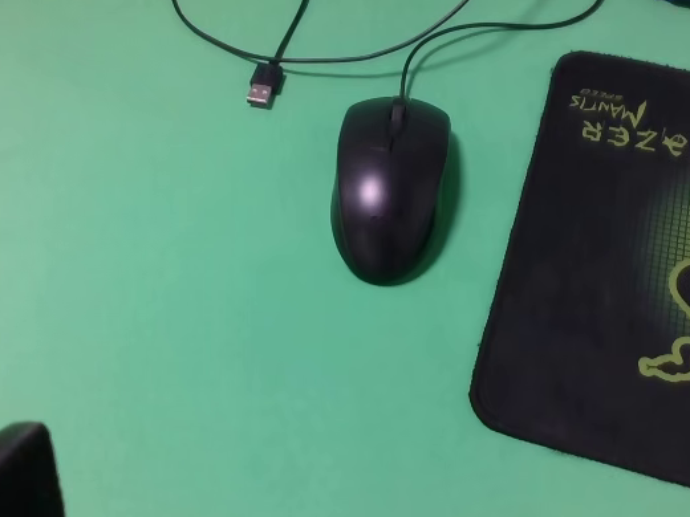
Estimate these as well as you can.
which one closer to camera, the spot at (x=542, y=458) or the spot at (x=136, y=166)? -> The spot at (x=542, y=458).
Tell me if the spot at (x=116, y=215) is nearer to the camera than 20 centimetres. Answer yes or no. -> No.
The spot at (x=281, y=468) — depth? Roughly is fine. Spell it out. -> Thirty-five centimetres.
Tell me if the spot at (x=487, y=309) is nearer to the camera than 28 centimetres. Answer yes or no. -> No.
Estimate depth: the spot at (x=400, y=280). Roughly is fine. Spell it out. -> Forty centimetres.
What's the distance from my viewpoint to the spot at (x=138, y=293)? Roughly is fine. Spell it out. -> Forty centimetres.
